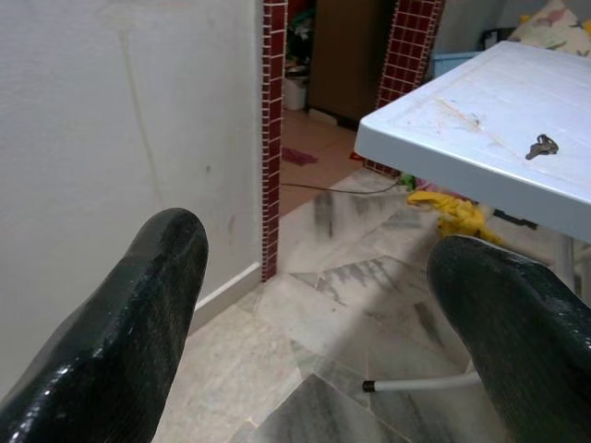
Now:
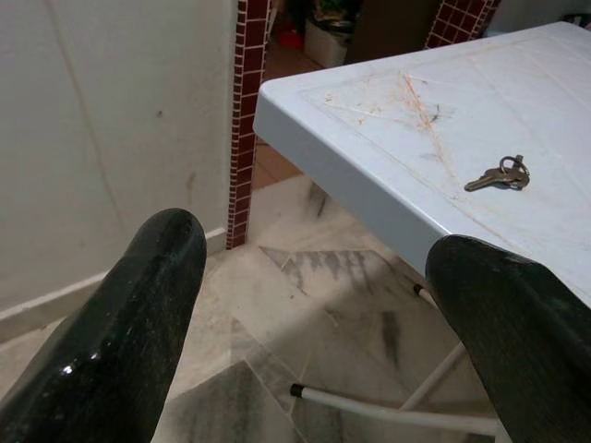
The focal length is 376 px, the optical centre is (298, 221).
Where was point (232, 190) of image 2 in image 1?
[264, 225]
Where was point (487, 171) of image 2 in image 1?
[531, 146]
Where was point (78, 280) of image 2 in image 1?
hidden
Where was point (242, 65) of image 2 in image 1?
[268, 116]
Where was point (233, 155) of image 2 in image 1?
[264, 193]
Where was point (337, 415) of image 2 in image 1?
[409, 398]
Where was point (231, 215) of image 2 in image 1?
[264, 248]
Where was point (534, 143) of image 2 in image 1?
[542, 125]
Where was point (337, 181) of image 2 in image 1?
[442, 172]
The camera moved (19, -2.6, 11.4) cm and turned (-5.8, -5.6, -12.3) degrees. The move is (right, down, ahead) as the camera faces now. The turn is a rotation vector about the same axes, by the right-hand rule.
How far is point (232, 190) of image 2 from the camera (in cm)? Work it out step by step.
Same point in image 1: (264, 225)
Lens distortion: small
Without the rotation = (264, 225) rotated by (5.8, 5.6, 12.3) degrees = (305, 184)
Disparity in x = 305 - 232 = 73 px
Pixels from centre = 305 - 298 = 7 px
Depth = (focal length * move right - pixels from centre * move ahead) / disparity = (376 * 19 - 7 * 11.4) / 73 = (7144 - 79.8) / 73 = 7064.2 / 73 = 96.8 cm
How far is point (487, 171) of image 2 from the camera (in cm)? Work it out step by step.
Same point in image 1: (531, 146)
Lens distortion: small
Without the rotation = (531, 146) rotated by (5.8, 5.6, 12.3) degrees = (607, 160)
Disparity in x = 607 - 487 = 120 px
Pixels from centre = 607 - 298 = 309 px
Depth = (focal length * move right - pixels from centre * move ahead) / disparity = (376 * 19 - 309 * 11.4) / 120 = (7144 - 3522.6) / 120 = 3621.4 / 120 = 30.2 cm
